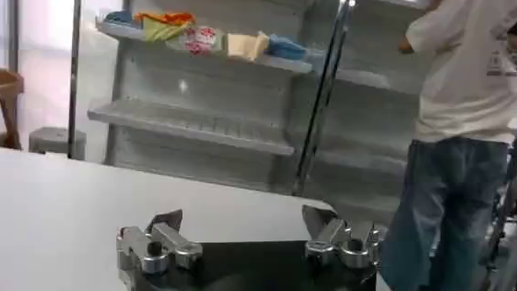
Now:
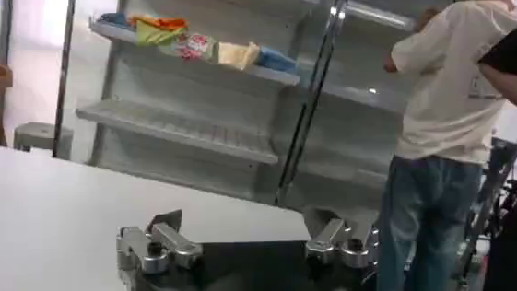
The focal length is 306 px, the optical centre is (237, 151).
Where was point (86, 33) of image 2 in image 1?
[93, 34]
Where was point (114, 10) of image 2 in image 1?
[120, 8]
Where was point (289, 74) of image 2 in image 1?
[301, 62]
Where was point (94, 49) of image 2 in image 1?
[102, 50]
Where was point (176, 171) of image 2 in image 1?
[190, 168]
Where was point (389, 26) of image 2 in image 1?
[402, 5]
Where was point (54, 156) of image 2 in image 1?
[69, 157]
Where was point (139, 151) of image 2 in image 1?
[152, 150]
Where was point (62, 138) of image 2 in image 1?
[76, 141]
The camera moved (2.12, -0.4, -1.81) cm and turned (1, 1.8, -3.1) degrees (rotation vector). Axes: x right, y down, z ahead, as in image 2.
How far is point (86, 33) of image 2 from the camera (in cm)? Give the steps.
Same point in image 1: (93, 34)
Lens distortion: small
With the camera's turn undone = (93, 34) rotated by (-1, -1.8, 3.1) degrees = (89, 30)
Shift in x = 89 − 86 = 3 px, too small to triangulate
Depth ≈ 124.1 cm
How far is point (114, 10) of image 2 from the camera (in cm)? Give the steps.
Same point in image 1: (120, 8)
Lens distortion: small
With the camera's turn undone = (120, 8) rotated by (-1, -1.8, 3.1) degrees = (118, 6)
Shift in x = 118 − 114 = 4 px, too small to triangulate
Depth ≈ 150.8 cm
